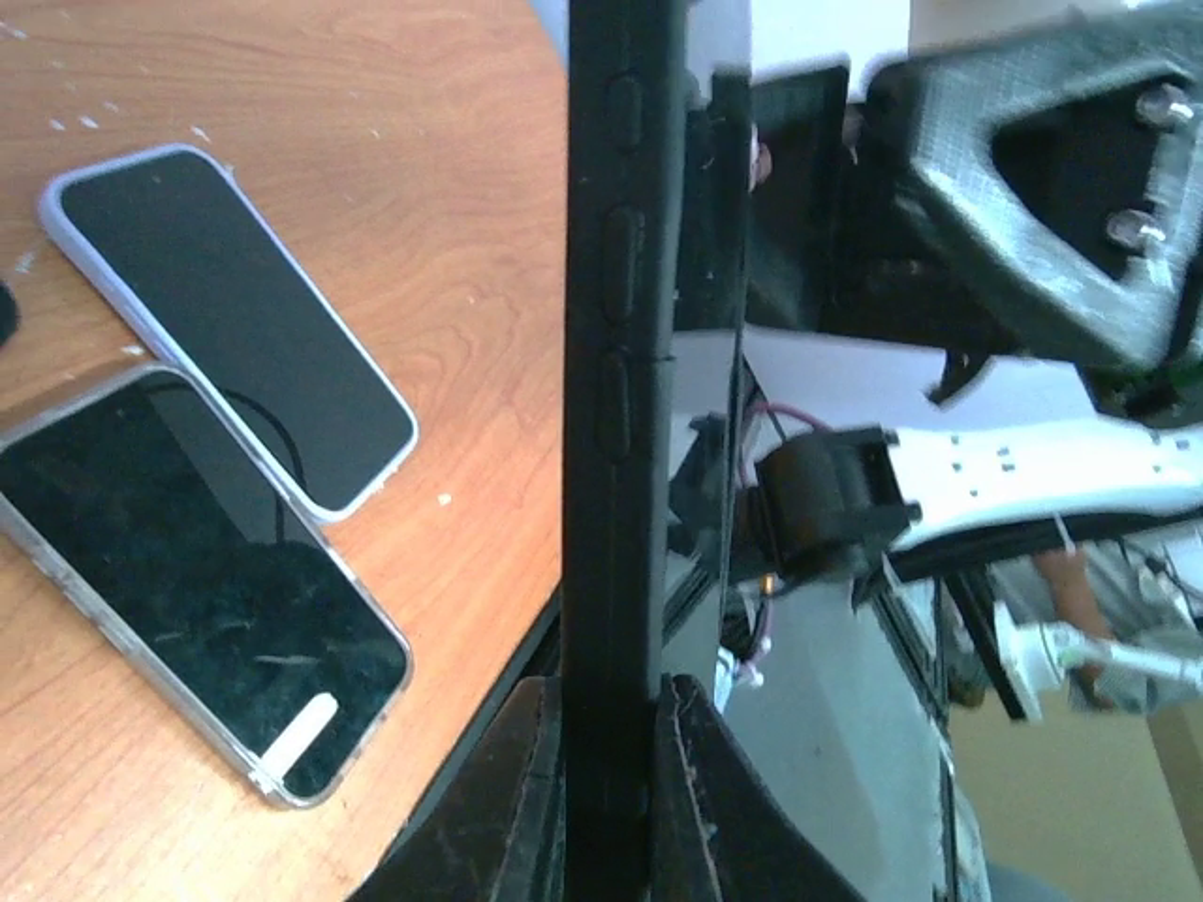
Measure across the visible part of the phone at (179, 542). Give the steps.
True size ≈ 14.9 cm
Edges: (55, 408), (363, 741)
Size in pixels = sqrt((363 - 55)^2 + (741 - 408)^2) = 454 px
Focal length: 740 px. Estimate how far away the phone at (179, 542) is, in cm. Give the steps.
Depth = focal length * true size / size in pixels = 740 * 14.9 / 454 = 24.3 cm
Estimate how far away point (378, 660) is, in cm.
28.2
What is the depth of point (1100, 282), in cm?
12.9
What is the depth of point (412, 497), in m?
0.34
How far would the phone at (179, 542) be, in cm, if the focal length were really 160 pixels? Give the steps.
Depth = focal length * true size / size in pixels = 160 * 14.9 / 454 = 5.3 cm
